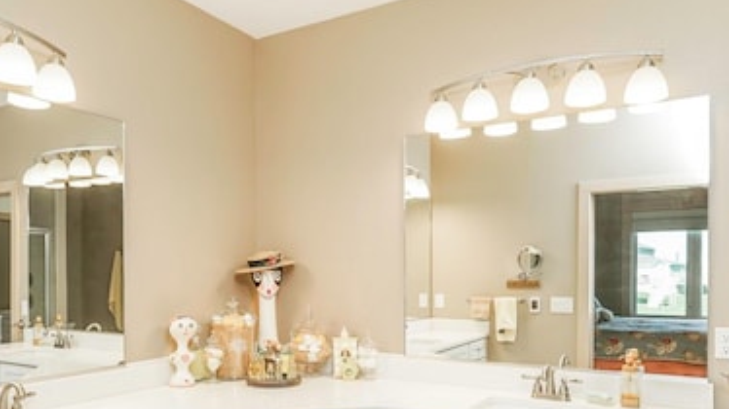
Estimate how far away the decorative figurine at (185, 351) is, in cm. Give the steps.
Edges: (183, 316), (183, 386)
Actual span ≈ 30.4 cm
Span in pixels = 386 − 316 = 70 px
Focal length ≈ 600 px
Depth = focal length × actual span ÷ span in pixels = 600 × 30.4 ÷ 70 = 260.6 cm
